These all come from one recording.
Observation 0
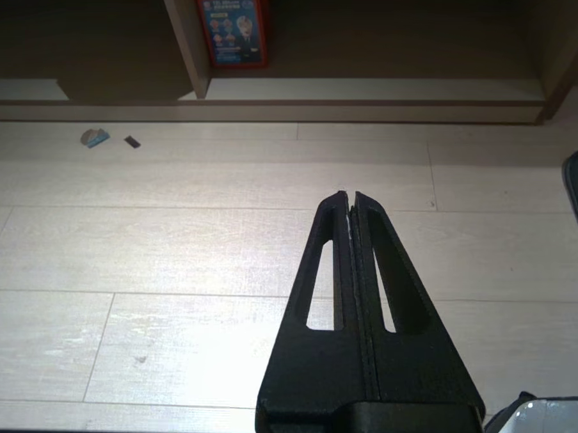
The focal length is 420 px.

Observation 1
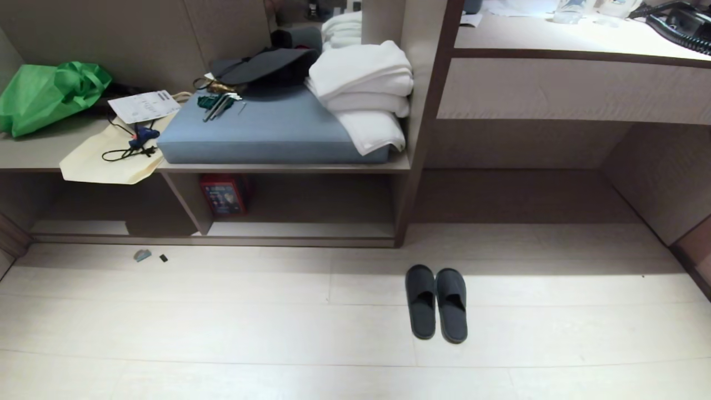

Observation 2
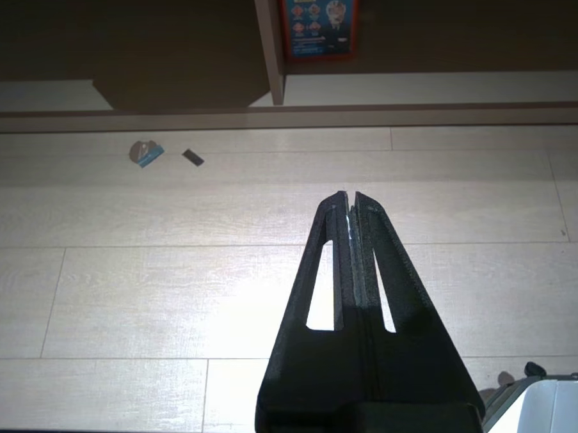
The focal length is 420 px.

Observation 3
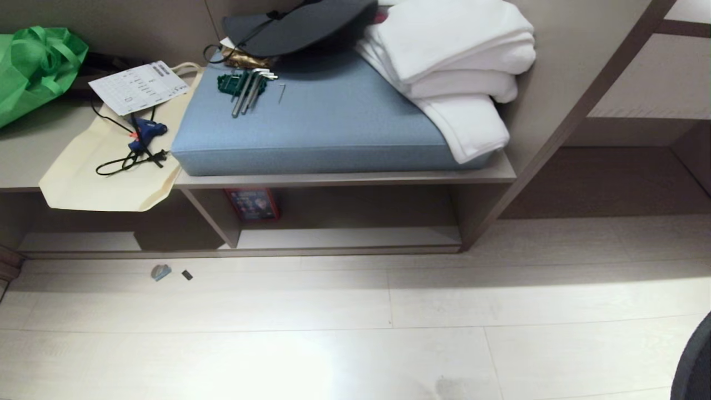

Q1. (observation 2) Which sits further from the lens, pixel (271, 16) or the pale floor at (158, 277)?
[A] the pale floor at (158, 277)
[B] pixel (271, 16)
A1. [A]

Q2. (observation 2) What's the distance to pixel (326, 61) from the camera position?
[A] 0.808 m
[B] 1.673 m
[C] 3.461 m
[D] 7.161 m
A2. [A]

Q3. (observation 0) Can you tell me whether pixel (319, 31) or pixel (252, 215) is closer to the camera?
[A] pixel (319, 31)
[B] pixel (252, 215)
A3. [B]

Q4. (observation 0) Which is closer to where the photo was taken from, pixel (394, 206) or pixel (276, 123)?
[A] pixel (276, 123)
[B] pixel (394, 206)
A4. [B]

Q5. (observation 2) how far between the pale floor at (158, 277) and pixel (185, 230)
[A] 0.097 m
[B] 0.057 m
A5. [A]

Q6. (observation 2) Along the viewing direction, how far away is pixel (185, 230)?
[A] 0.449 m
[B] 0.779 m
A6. [B]

